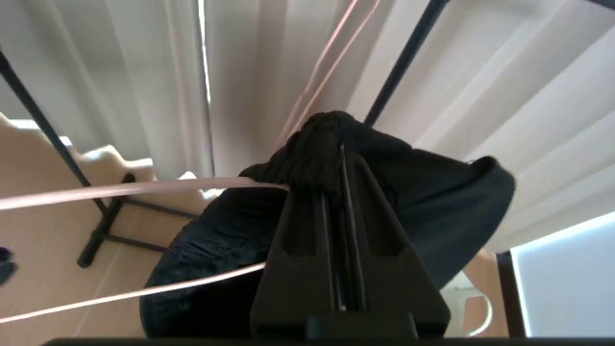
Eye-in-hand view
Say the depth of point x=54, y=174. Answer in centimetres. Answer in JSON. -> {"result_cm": 121.0}
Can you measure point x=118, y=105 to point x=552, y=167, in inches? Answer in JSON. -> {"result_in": 55.1}
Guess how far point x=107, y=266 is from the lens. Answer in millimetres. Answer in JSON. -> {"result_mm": 1098}
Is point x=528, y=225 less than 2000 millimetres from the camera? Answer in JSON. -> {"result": true}
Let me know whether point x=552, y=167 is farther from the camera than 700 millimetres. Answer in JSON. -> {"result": true}
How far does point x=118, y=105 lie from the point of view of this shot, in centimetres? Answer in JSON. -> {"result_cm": 96.7}
